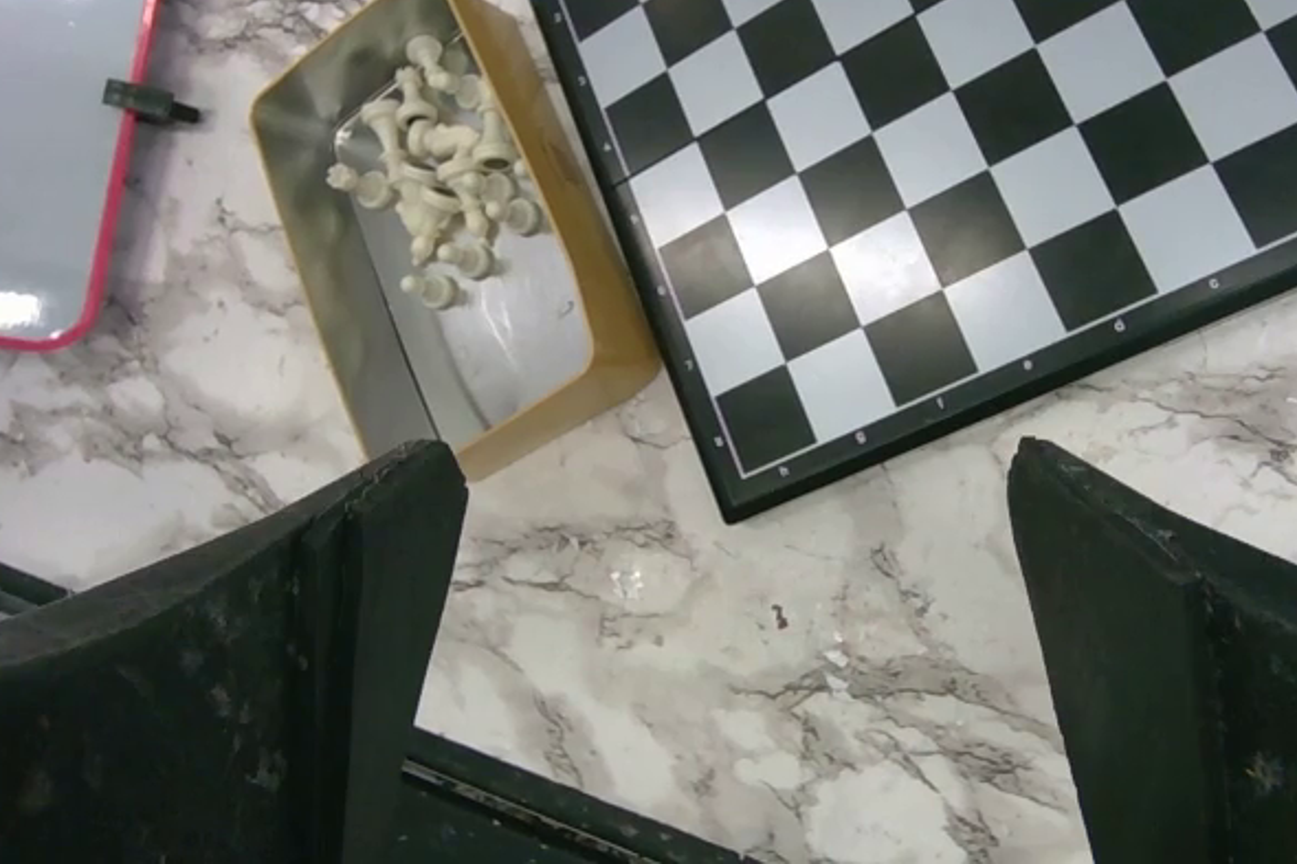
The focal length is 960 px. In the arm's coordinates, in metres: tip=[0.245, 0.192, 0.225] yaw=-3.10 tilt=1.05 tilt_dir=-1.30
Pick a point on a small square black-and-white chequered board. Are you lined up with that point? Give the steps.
Small square black-and-white chequered board: pixel (1021, 73)
Spot straight below the gripper: (972, 464)
Offset right in the image ~ 0.026 m
Offset up in the image ~ 0.133 m
Image right, in the arm's axes = (cos(yaw), sin(yaw)) = (cos(-3.10), sin(-3.10)) = (-0.999, -0.042)
Image up, in the arm's axes = (-sin(yaw), cos(yaw)) = (0.042, -0.999)
Move = offset right * image right + offset up * image up = 0.026 * (-0.999, -0.042) + 0.133 * (0.042, -0.999) = (-0.020, -0.134) m
New position = tip + move = (0.245, 0.192) + (-0.020, -0.134) = (0.225, 0.058) m
Distance to move = sqrt((-0.020)**2 + (-0.134)**2) = 0.135 m
Lined up (within 0.02 m)? 0.135 >= 0.02, so no
